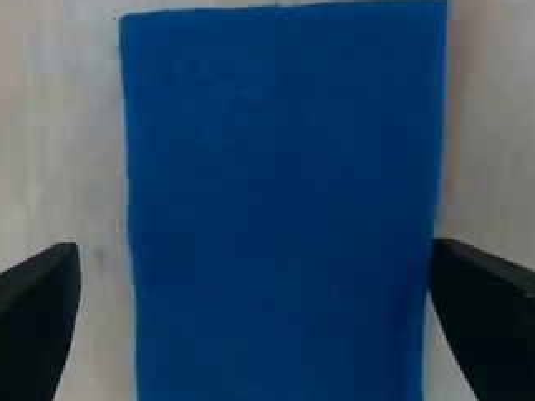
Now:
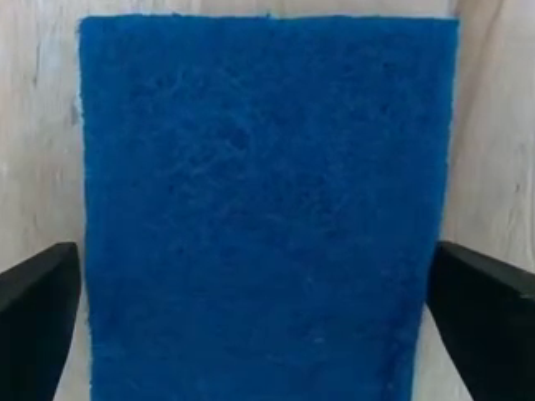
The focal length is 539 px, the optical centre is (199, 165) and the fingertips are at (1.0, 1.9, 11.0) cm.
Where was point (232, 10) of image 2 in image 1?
[244, 0]
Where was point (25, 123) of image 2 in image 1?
[73, 112]
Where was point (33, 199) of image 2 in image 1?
[83, 177]
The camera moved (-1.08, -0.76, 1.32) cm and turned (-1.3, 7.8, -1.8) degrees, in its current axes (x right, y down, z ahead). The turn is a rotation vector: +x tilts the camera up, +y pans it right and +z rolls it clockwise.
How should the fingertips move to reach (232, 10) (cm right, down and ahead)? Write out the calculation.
Same point in image 1: (244, 0)
Lens distortion: small
Corrected for the turn = (244, 0) rotated by (1.3, -7.8, 1.8) degrees = (176, -13)
Disparity in x = 176 - 232 = -56 px
Pixels from centre = 176 - 199 = -23 px
Depth = (focal length × move right - pixels from centre × move ahead) / disparity = (539 × (-1.08) - (-23) × 1.32) / (-56) = (-582.12 - (-30.36)) / (-56) = -551.76 / (-56) = 9.9 cm
Right of the camera = (x - centre x) × depth / focal length = (232 - 199) × 9.9 / 539 = 0.6 cm
Down from the camera = (y - centre y) × depth / focal length = (10 - 165) × 9.9 / 539 = -2.8 cm
Offset = (right, down, depth) - fingertips = (0.6, -2.8, 9.9) - (1.0, 1.9, 11.0) = (-0.4, -4.7, -1.1) cm
Between the fingers? no
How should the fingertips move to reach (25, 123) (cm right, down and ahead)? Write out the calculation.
Same point in image 1: (73, 112)
Lens distortion: small
Corrected for the turn = (73, 112) rotated by (1.3, -7.8, 1.8) degrees = (-6, 92)
Disparity in x = -6 - 25 = -31 px
Pixels from centre = -6 - 199 = -205 px
Depth = (focal length × move right - pixels from centre × move ahead) / disparity = (539 × (-1.08) - (-205) × 1.32) / (-31) = (-582.12 - (-270.6)) / (-31) = -311.52 / (-31) = 10.0 cm
Right of the camera = (x - centre x) × depth / focal length = (25 - 199) × 10.0 / 539 = -3.2 cm
Down from the camera = (y - centre y) × depth / focal length = (123 - 165) × 10.0 / 539 = -0.8 cm
Offset = (right, down, depth) - fingertips = (-3.2, -0.8, 10.0) - (1.0, 1.9, 11.0) = (-4.2, -2.7, -1.0) cm
Between the fingers? no
